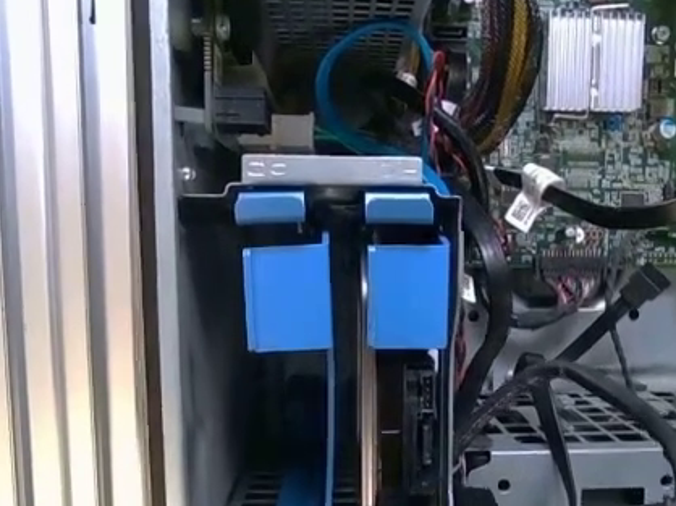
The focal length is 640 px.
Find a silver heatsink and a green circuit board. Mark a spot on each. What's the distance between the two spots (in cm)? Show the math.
Silver heatsink: pixel (595, 46), depth ≈ 28.1 cm
Green circuit board: pixel (613, 159), depth ≈ 29.6 cm
Offset across the image ≈ 4.8 cm
Depth offset = 29.6 − 28.1 = 1.5 cm
Straight-line distance = √(offset across the image² + depth offset²) = √(4.8² + 1.5²) = 5.0 cm
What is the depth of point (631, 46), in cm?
28.0
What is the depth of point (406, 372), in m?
0.168
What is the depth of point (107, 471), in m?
0.315
